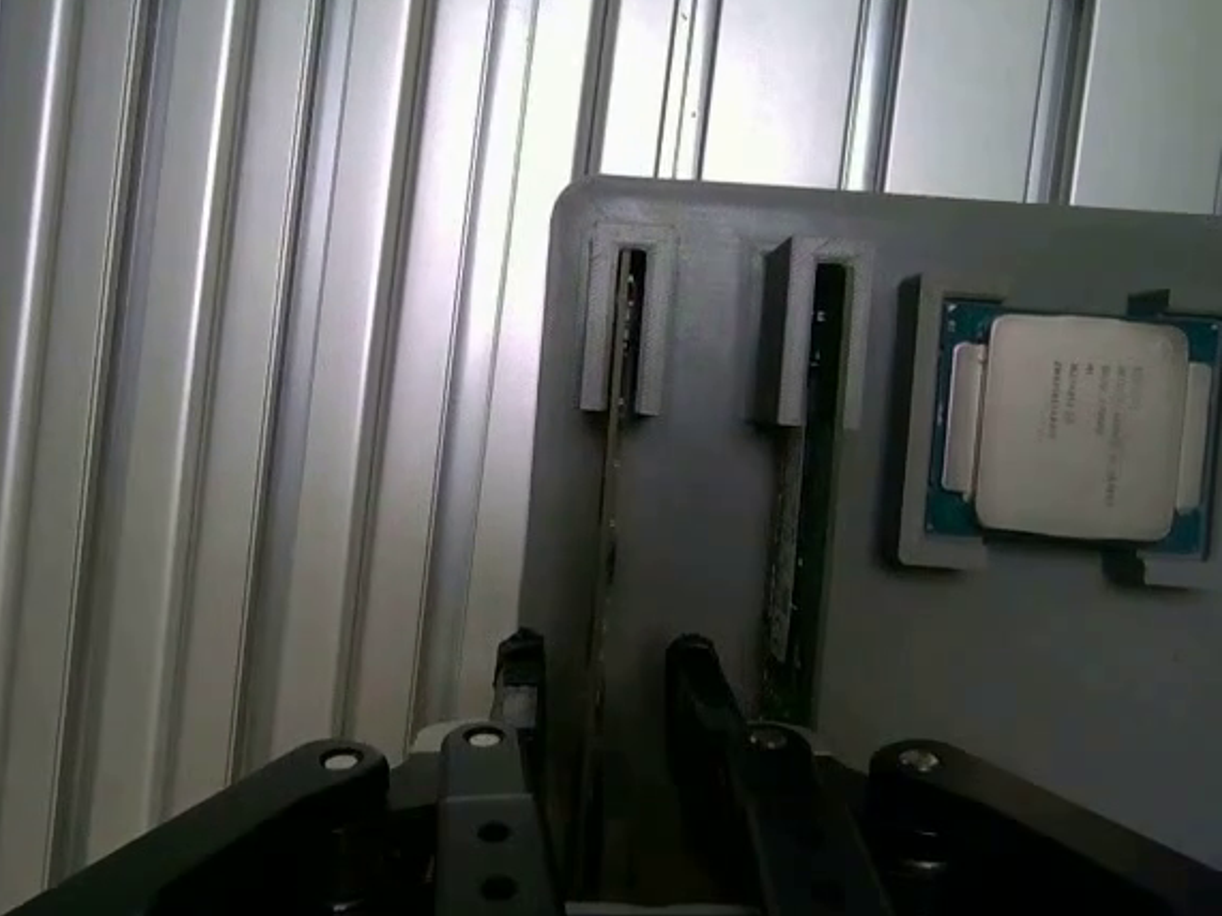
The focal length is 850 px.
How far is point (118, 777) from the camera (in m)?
0.191
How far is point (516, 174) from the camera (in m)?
0.186
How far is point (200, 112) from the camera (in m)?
0.189
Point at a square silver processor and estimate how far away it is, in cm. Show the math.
Pixel: (1081, 424)
Opposite edges: (1072, 536), (1091, 318)
Size in the image = sqrt((1091 - 1072)^2 + (536 - 318)^2) = 219 px
True size: about 4.2 cm
Depth = focal length * true size / size in the image = 850 * 4.2 / 219 = 16.3 cm
